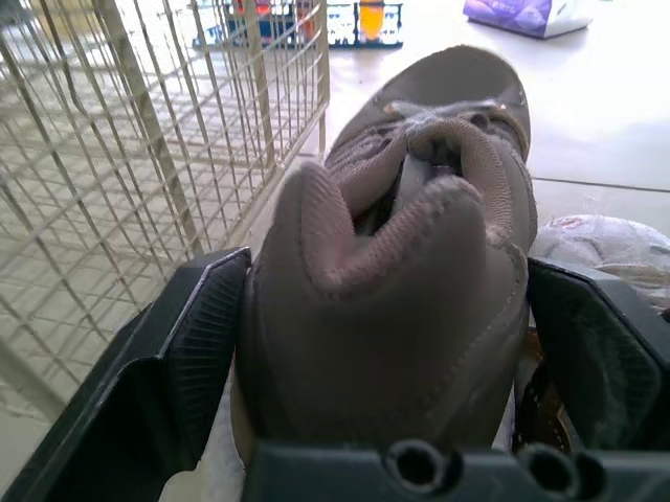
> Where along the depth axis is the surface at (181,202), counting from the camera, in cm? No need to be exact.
15 cm
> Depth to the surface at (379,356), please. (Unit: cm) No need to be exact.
6 cm
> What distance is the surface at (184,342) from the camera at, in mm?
64 mm
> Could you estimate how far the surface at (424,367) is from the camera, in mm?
64 mm
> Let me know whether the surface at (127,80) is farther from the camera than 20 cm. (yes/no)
no
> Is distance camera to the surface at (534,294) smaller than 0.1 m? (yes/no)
yes
